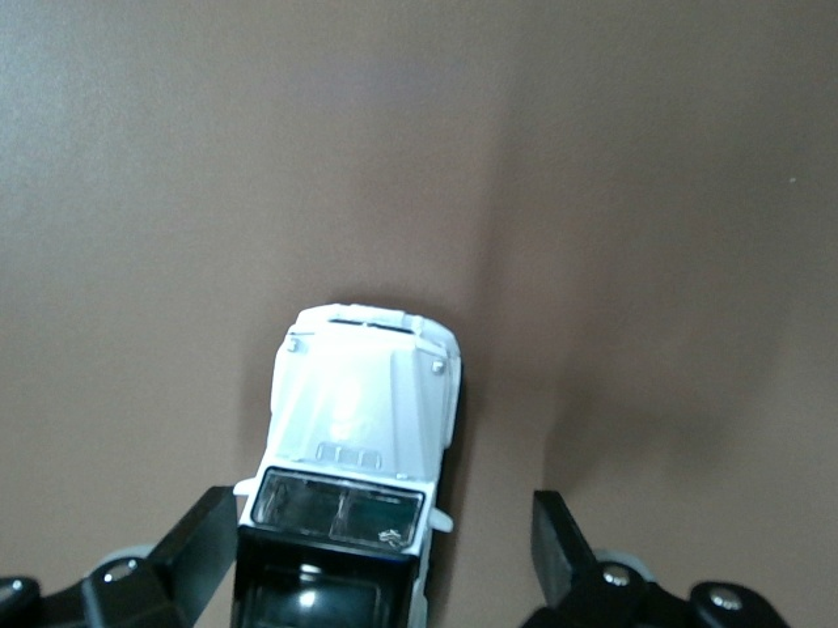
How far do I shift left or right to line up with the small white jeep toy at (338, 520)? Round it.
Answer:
1 centimeter to the left
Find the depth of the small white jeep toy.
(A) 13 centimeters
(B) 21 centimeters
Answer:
A
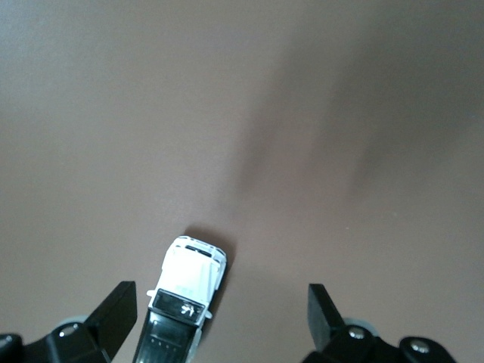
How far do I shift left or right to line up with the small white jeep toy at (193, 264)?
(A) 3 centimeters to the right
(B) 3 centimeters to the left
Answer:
B
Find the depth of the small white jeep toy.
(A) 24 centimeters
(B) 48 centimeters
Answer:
A
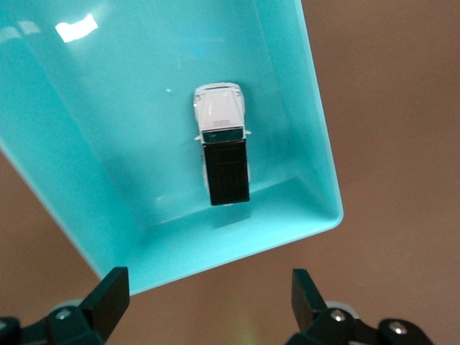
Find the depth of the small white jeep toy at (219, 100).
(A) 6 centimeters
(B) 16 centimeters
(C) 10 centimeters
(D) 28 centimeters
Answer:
D
